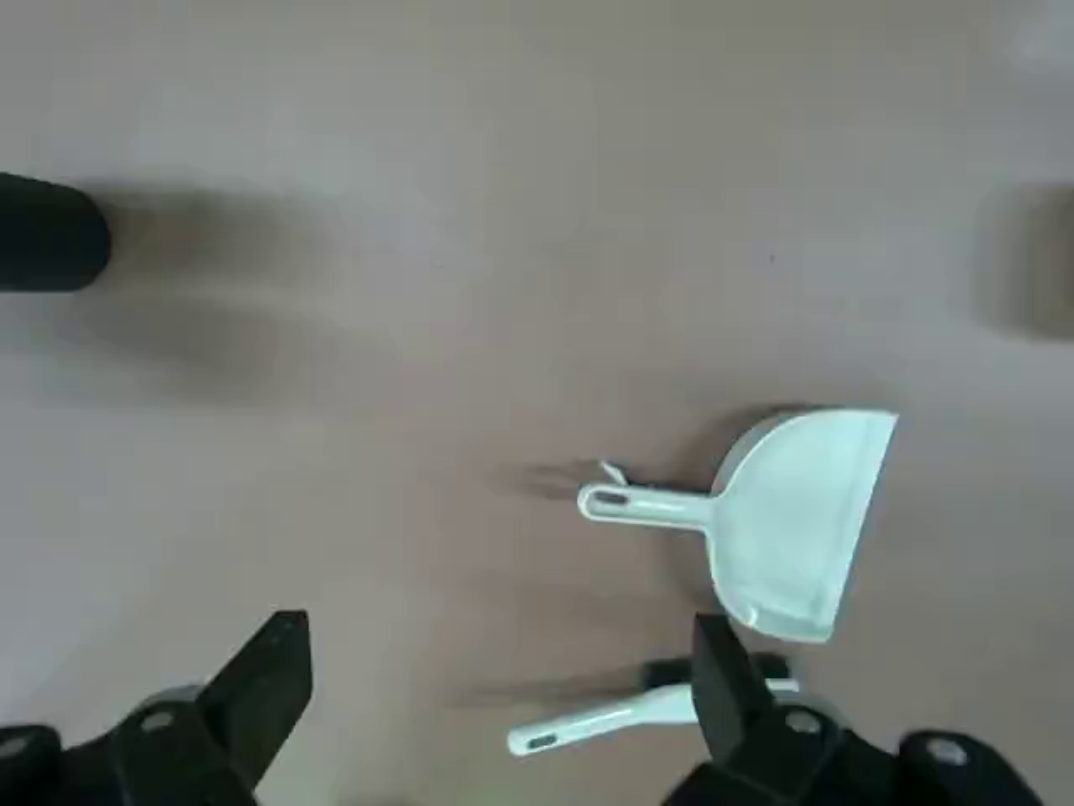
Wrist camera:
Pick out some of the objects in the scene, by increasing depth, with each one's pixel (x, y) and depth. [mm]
black cylinder: [52, 237]; 511 mm
white handled brush: [667, 704]; 608 mm
white dustpan: [782, 521]; 633 mm

